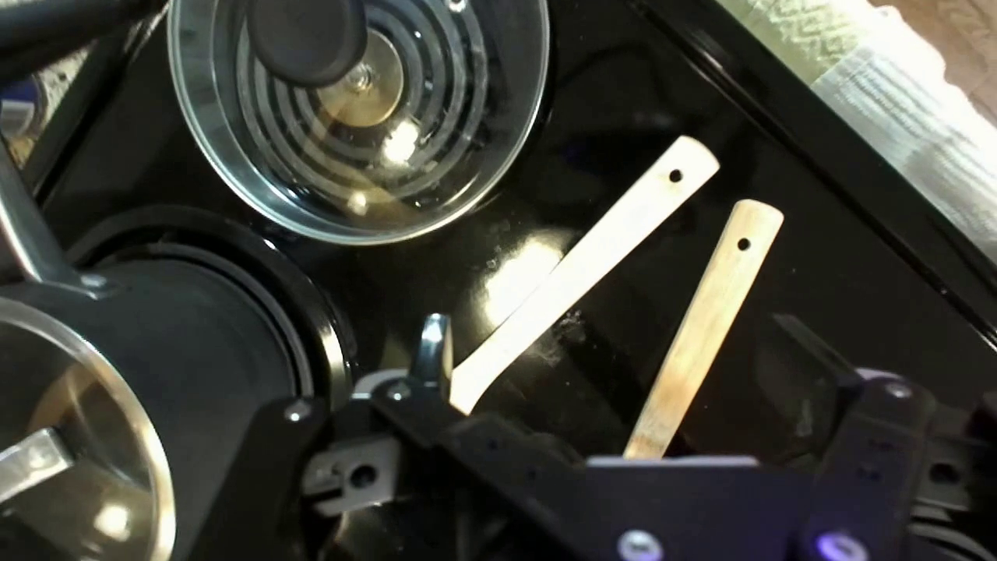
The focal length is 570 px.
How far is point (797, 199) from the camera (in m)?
0.301
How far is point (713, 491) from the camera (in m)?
0.090
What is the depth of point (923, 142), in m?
0.340
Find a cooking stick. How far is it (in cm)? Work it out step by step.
Pixel: (752, 224)
Opposite edges: (681, 324), (721, 343)
Span in pixels = √((721 - 681)² + (343 - 324)²) = 44 px
True span ≈ 2.4 cm
Distance from the camera = focal length × true span / span in pixels = 570 × 2.4 / 44 = 31.1 cm
